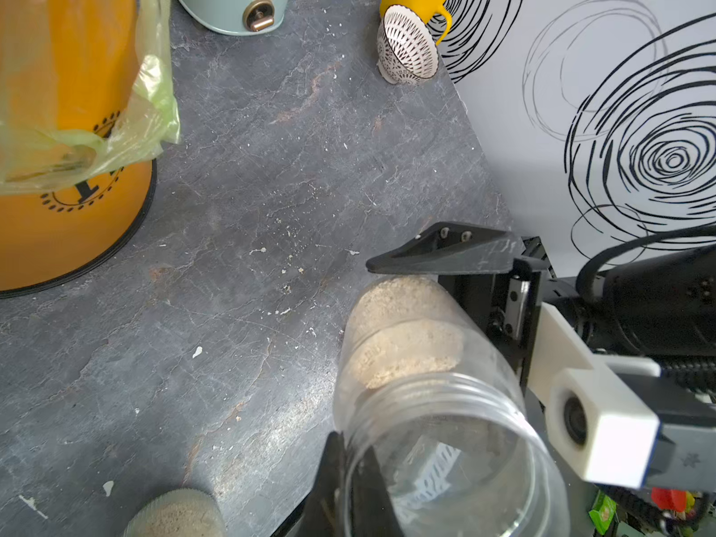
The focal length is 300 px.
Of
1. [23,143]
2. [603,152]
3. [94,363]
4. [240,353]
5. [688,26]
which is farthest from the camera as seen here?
[603,152]

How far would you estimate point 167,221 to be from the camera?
0.975ft

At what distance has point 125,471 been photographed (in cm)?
24.6

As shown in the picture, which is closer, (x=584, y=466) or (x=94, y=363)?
(x=584, y=466)

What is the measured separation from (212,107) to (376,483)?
1.294 ft

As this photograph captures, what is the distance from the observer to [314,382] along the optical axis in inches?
13.90

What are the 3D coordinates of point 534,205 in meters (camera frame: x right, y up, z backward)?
(0.390, 0.130, -0.681)

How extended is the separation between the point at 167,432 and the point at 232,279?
0.14m

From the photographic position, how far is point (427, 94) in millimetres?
576

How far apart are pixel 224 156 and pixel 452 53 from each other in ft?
1.89

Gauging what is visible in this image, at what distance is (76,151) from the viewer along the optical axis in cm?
12.5

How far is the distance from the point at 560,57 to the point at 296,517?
771 mm

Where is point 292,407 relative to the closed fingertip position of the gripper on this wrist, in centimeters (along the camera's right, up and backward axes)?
(-7.0, -9.5, -23.9)

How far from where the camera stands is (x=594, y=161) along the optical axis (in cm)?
58.2

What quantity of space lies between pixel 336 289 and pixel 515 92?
1.777 ft

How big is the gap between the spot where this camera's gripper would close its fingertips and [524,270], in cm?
14.3

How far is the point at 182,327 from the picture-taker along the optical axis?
11.34 inches

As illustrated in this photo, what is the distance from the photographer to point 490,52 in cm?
61.7

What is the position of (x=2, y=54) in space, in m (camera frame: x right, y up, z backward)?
(-0.096, 0.054, -0.078)

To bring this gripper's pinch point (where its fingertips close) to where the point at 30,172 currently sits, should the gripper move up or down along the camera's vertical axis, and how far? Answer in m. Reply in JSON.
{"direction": "up", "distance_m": 0.086}

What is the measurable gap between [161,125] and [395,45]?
0.49m

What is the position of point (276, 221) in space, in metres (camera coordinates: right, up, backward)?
(-0.100, 0.053, -0.363)

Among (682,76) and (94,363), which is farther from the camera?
(682,76)

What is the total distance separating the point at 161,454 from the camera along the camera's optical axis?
0.26m

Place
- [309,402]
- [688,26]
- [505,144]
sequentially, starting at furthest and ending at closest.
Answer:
[505,144], [688,26], [309,402]

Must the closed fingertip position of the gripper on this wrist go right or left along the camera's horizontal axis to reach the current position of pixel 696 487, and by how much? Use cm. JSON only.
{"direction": "right", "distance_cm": 12.3}

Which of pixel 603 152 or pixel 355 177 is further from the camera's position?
pixel 603 152
